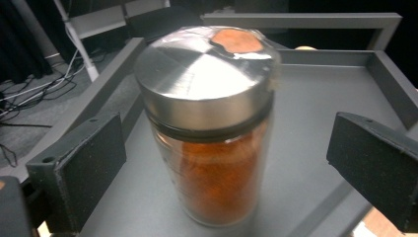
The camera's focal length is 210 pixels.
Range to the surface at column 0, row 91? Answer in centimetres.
About 167.9 centimetres.
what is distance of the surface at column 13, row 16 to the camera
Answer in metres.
About 1.625 metres.
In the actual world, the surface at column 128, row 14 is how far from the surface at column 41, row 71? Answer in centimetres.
About 90.1 centimetres.
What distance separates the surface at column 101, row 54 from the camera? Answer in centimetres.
About 213.7 centimetres.
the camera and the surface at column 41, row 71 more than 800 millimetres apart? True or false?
True.
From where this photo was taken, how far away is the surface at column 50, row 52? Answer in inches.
About 76.9 inches.
